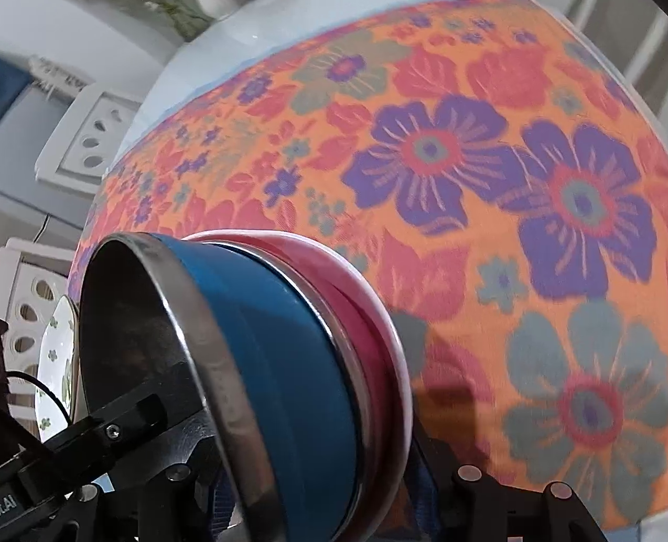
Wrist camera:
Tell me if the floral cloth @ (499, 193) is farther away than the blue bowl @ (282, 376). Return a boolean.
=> True
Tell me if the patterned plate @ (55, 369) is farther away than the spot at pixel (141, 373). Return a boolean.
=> True
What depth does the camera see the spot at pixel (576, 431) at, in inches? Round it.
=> 4 inches.
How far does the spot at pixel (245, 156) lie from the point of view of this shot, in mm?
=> 272 millimetres.
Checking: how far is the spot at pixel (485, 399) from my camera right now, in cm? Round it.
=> 12 centimetres.
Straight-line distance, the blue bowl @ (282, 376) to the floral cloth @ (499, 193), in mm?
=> 152 millimetres.
